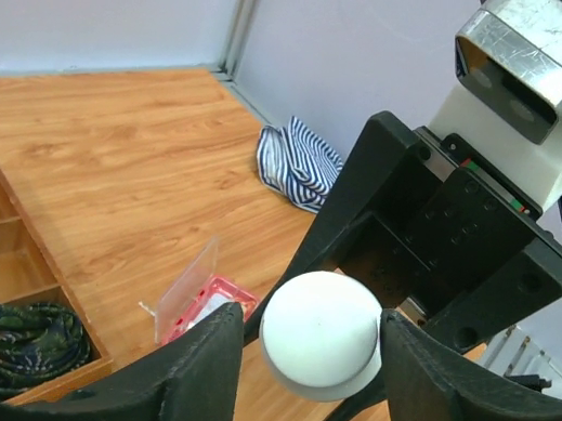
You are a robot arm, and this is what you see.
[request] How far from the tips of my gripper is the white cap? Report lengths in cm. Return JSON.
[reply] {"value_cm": 1.0}
